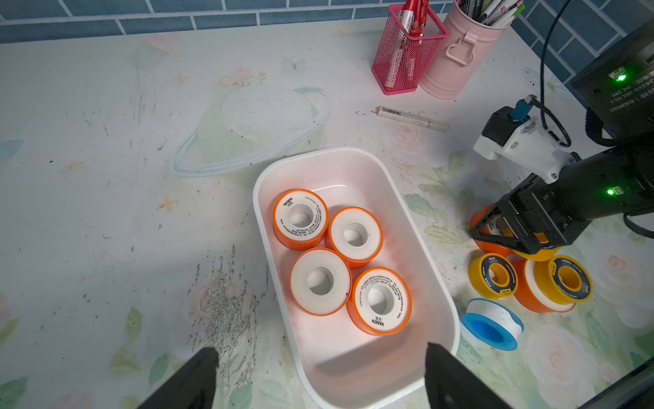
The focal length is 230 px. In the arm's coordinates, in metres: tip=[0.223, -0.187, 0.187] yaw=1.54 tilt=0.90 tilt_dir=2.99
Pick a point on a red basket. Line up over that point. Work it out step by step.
Red basket: pixel (406, 52)
Spot straight below the gripper: (295, 334)
Error right in the picture ≈ 0.159 m
Error up in the picture ≈ 0.389 m
Picture right, in the arm's axes = (cos(yaw), sin(yaw)) = (cos(1.54), sin(1.54)) = (0.031, 1.000)
Picture up, in the arm's axes = (-sin(yaw), cos(yaw)) = (-1.000, 0.031)
Move = error right × picture right + error up × picture up = 0.159 × (0.031, 1.000) + 0.389 × (-1.000, 0.031) = (-0.384, 0.171) m
Goal = tip + move = (0.223, -0.187) + (-0.384, 0.171) = (-0.161, -0.016) m
Length of the move = √((-0.384)² + 0.171²) = 0.420 m
Lined up before the move (within 0.02 m)? 0.420 ≥ 0.02, so no
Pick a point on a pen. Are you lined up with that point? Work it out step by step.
Pen: pixel (411, 118)
Spot straight below the gripper: (295, 334)
Error right in the picture ≈ 0.187 m
Error up in the picture ≈ 0.320 m
Picture right, in the arm's axes = (cos(yaw), sin(yaw)) = (cos(1.54), sin(1.54)) = (0.031, 1.000)
Picture up, in the arm's axes = (-sin(yaw), cos(yaw)) = (-1.000, 0.031)
Move = error right × picture right + error up × picture up = 0.187 × (0.031, 1.000) + 0.320 × (-1.000, 0.031) = (-0.314, 0.197) m
Goal = tip + move = (0.223, -0.187) + (-0.314, 0.197) = (-0.091, 0.010) m
Length of the move = √((-0.314)² + 0.197²) = 0.371 m
Lined up (within 0.02 m)? 0.371 ≥ 0.02, so no
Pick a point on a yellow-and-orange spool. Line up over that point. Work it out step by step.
Yellow-and-orange spool: pixel (562, 280)
Spot straight below the gripper: (295, 334)
Error right in the picture ≈ 0.340 m
Error up in the picture ≈ 0.060 m
Picture right, in the arm's axes = (cos(yaw), sin(yaw)) = (cos(1.54), sin(1.54)) = (0.031, 1.000)
Picture up, in the arm's axes = (-sin(yaw), cos(yaw)) = (-1.000, 0.031)
Move = error right × picture right + error up × picture up = 0.340 × (0.031, 1.000) + 0.060 × (-1.000, 0.031) = (-0.049, 0.342) m
Goal = tip + move = (0.223, -0.187) + (-0.049, 0.342) = (0.174, 0.155) m
Length of the move = √((-0.049)² + 0.342²) = 0.345 m
Lined up before the move (within 0.02 m)? 0.345 ≥ 0.02, so no
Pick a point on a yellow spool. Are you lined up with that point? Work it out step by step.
Yellow spool: pixel (494, 275)
Spot straight below the gripper: (295, 334)
Error right in the picture ≈ 0.266 m
Error up in the picture ≈ 0.067 m
Picture right, in the arm's axes = (cos(yaw), sin(yaw)) = (cos(1.54), sin(1.54)) = (0.031, 1.000)
Picture up, in the arm's axes = (-sin(yaw), cos(yaw)) = (-1.000, 0.031)
Move = error right × picture right + error up × picture up = 0.266 × (0.031, 1.000) + 0.067 × (-1.000, 0.031) = (-0.059, 0.268) m
Goal = tip + move = (0.223, -0.187) + (-0.059, 0.268) = (0.164, 0.081) m
Length of the move = √((-0.059)² + 0.268²) = 0.274 m
Lined up (within 0.02 m)? 0.274 ≥ 0.02, so no
